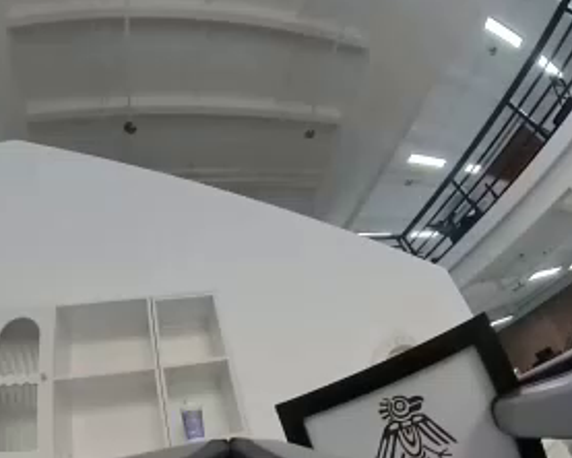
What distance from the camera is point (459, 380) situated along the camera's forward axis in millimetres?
172

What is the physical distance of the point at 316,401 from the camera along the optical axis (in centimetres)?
19.0

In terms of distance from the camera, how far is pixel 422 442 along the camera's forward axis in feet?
0.533

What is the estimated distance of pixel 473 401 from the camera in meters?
0.164

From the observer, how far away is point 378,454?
0.542 feet
